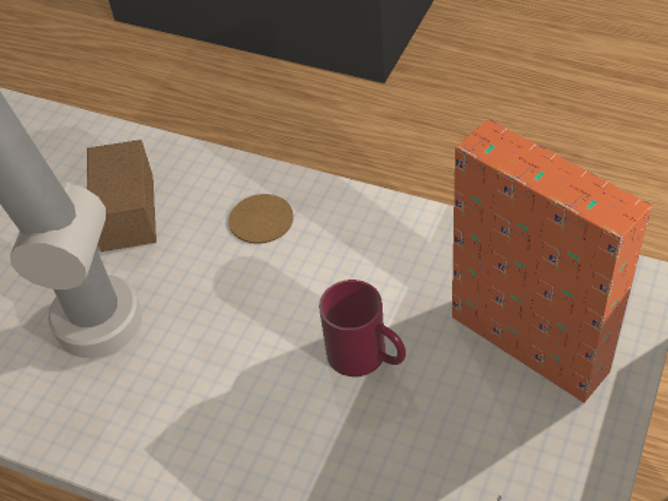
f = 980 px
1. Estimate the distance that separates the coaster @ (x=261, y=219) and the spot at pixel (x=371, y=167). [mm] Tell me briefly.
roughly 925 mm
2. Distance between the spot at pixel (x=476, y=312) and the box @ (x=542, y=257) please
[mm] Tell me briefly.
I'd say 180 mm.
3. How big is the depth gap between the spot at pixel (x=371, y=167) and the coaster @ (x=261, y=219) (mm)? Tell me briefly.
The gap is 895 mm.
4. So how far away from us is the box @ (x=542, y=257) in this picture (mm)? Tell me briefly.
Its depth is about 979 mm.
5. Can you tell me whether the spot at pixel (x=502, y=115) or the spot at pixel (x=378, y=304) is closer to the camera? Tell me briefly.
Pretty sure it's the spot at pixel (x=378, y=304).
